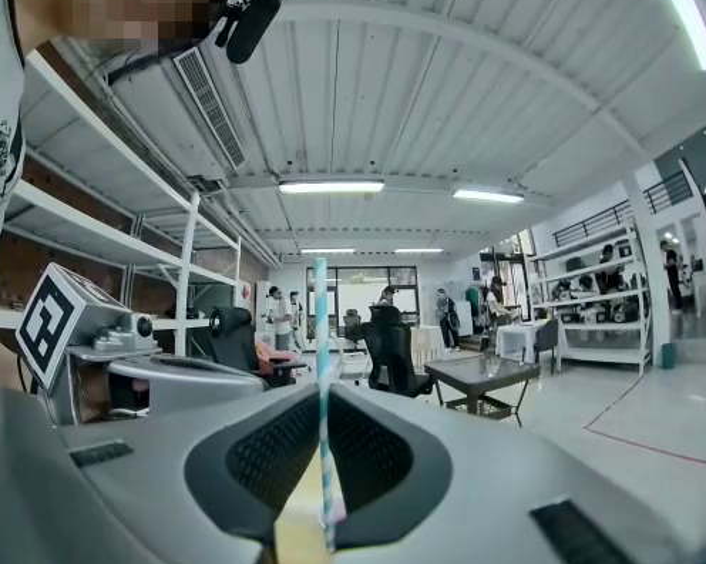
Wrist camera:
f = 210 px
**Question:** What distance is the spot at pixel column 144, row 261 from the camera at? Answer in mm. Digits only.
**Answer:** 1003

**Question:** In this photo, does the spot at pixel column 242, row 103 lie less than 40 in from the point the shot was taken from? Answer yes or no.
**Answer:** No.

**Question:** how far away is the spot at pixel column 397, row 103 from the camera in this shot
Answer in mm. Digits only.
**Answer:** 1528

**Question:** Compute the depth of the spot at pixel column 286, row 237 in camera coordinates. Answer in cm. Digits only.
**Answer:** 402.1

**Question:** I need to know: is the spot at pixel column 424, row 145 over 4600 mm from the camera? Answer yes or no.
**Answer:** No.

